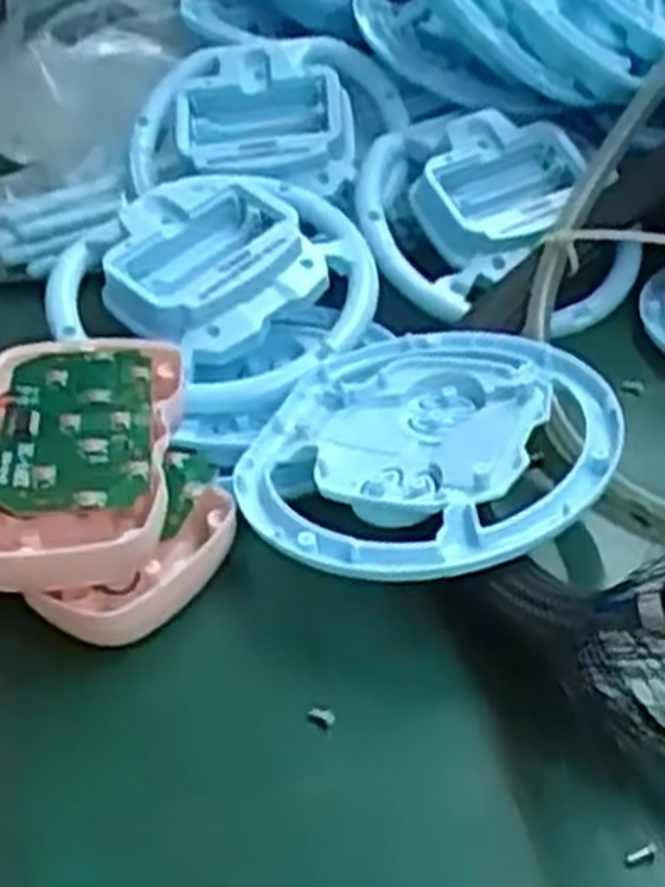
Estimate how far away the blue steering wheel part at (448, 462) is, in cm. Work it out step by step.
Endpoints: (238, 462), (619, 462)
Real size: about 10.7 cm
Size in pixels = 619 - 238 = 381 px
Focal length: about 1170 px
Distance = focal length * real size / size in pixels = 1170 * 10.7 / 381 = 32.9 cm
